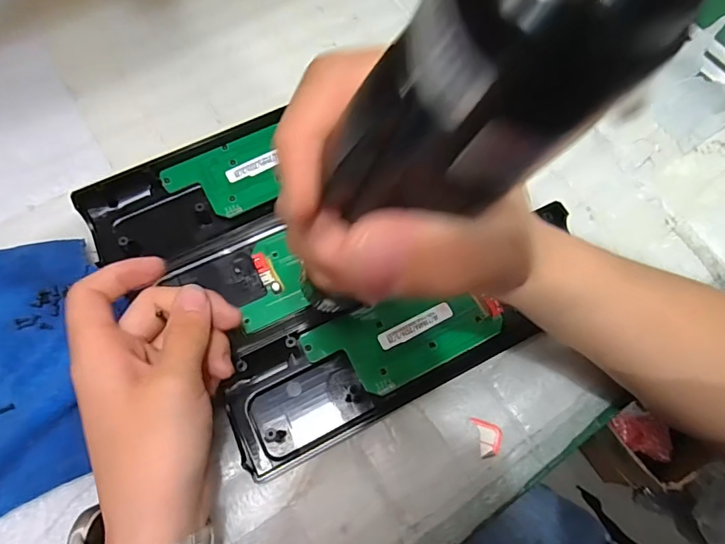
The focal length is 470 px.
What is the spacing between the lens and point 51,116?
357 mm

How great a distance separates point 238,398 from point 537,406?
179 millimetres

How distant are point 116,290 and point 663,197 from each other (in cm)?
36.1

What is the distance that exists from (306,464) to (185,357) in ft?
0.334

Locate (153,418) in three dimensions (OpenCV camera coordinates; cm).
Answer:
(-8.6, 6.0, 19.5)

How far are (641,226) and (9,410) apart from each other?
0.420 meters

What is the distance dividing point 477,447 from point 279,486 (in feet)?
0.377

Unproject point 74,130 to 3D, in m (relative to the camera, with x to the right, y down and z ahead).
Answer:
(-0.214, -0.105, 0.351)

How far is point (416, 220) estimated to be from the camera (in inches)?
4.26

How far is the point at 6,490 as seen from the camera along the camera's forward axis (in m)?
0.253

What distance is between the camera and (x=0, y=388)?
10.74 inches

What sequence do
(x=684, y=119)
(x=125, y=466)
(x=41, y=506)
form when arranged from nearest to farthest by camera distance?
(x=125, y=466)
(x=41, y=506)
(x=684, y=119)

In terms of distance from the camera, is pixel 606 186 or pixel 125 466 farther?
pixel 606 186

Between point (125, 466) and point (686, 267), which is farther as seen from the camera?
point (686, 267)

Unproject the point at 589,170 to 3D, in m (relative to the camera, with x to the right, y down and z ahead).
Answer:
(0.164, -0.073, 0.341)

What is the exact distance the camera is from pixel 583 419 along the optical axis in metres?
0.288

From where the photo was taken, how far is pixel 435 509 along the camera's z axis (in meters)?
0.265

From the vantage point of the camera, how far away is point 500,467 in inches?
10.86

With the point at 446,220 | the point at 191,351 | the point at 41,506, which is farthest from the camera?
the point at 41,506

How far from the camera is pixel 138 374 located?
0.210 m

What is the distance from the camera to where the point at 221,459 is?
267 millimetres

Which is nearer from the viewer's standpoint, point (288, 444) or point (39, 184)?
point (288, 444)

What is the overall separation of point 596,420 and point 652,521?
0.918 m
